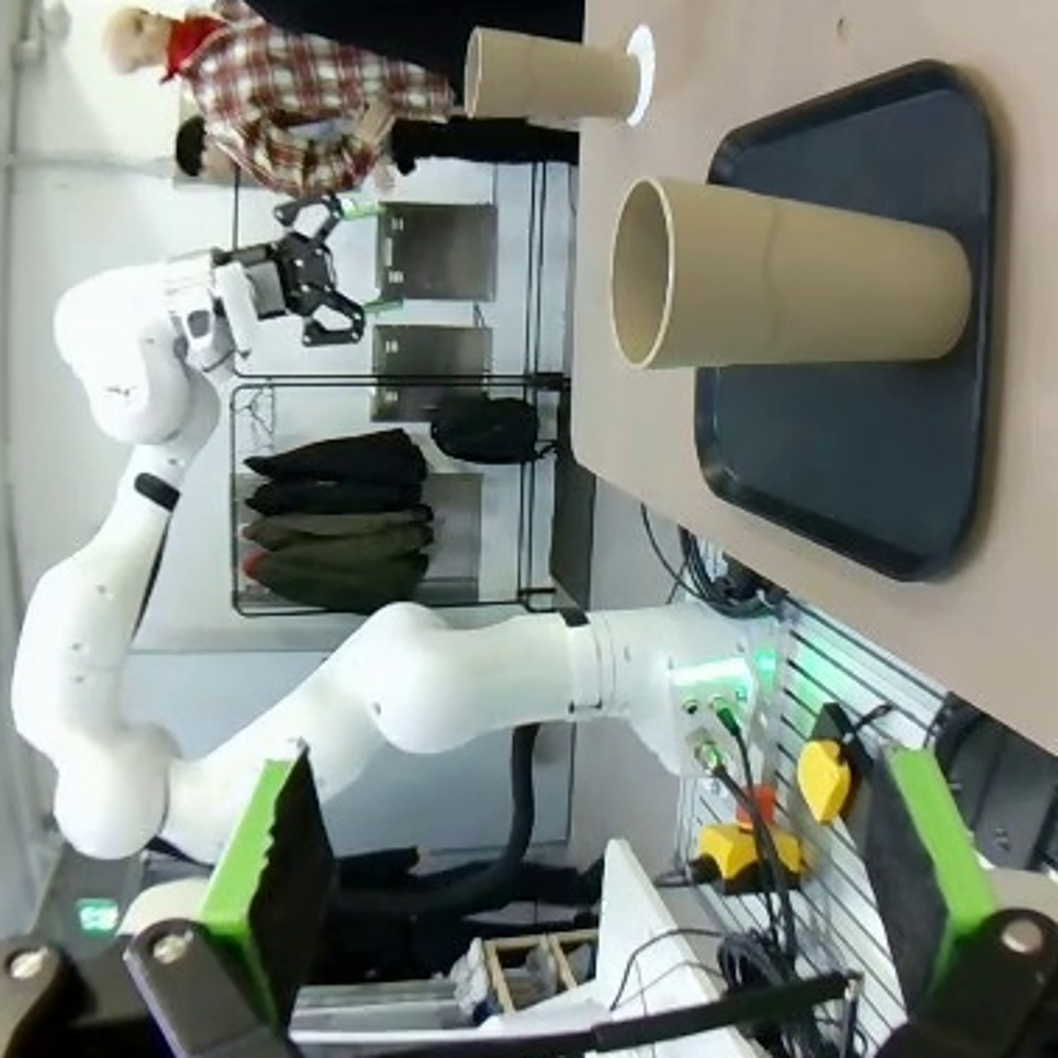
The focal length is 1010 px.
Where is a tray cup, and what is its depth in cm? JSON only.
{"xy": [793, 275], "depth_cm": 41.8}
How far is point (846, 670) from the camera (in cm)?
84.9
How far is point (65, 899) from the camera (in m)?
4.088
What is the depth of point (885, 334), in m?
0.451
